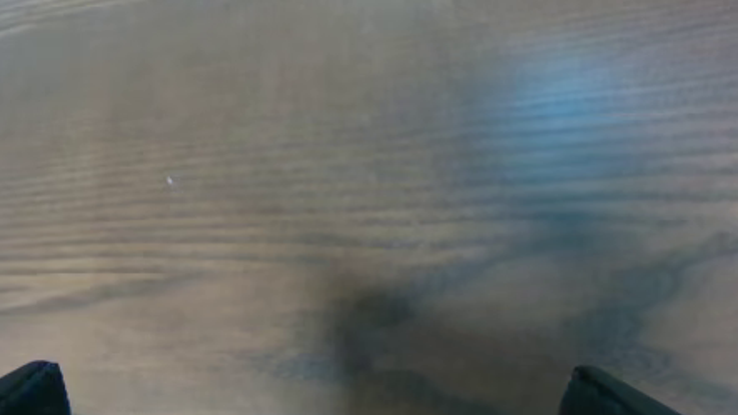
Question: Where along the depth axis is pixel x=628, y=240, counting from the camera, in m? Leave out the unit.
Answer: 0.201

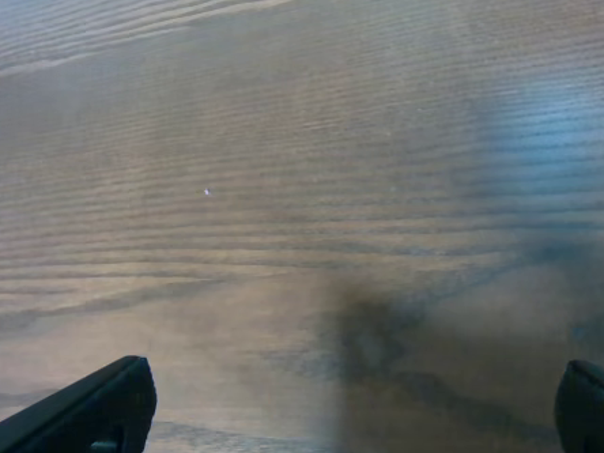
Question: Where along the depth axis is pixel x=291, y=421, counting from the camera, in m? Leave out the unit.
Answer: 0.176

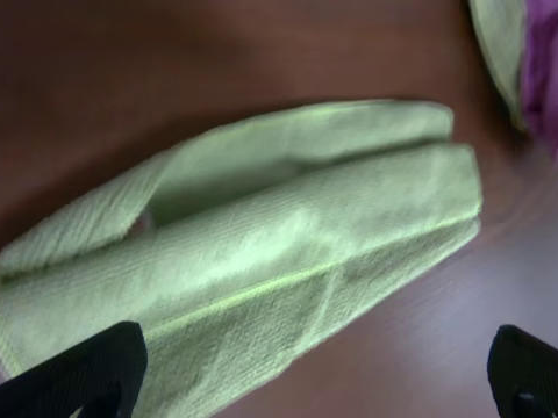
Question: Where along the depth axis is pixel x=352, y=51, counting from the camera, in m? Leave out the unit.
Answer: 0.256

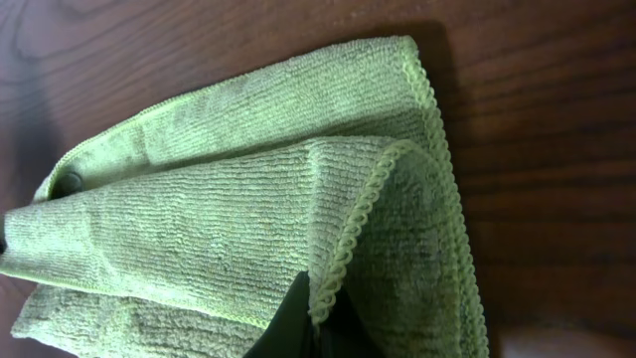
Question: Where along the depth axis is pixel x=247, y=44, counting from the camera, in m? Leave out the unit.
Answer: 0.137

